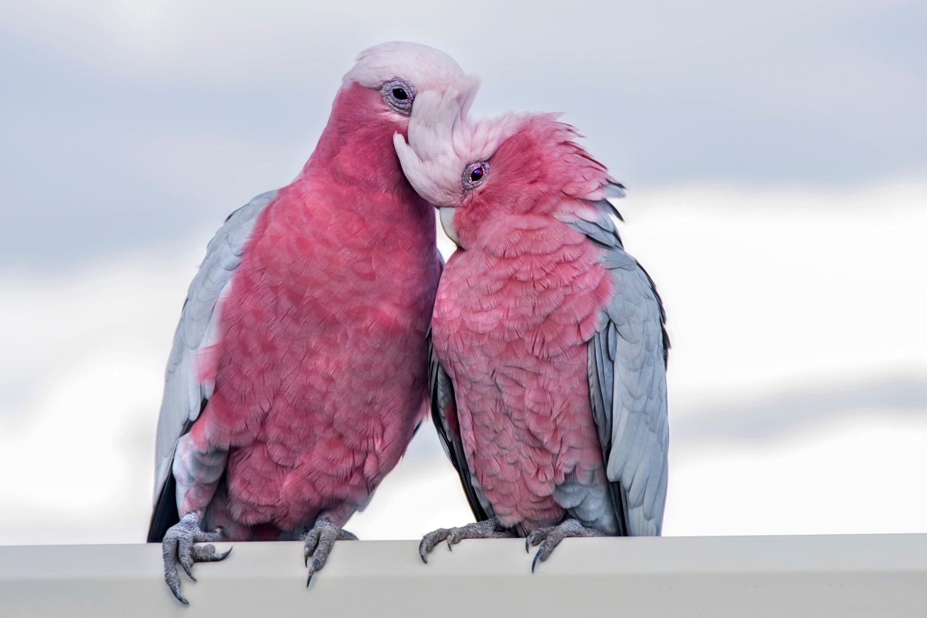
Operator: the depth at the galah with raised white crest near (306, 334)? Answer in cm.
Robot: About 50.4 cm
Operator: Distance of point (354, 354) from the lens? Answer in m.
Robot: About 0.506 m
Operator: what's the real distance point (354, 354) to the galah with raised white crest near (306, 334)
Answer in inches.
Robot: About 0.8 in
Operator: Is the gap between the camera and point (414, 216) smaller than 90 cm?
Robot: Yes
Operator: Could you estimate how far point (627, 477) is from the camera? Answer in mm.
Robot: About 487 mm
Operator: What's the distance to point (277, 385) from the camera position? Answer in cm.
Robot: About 50.6 cm
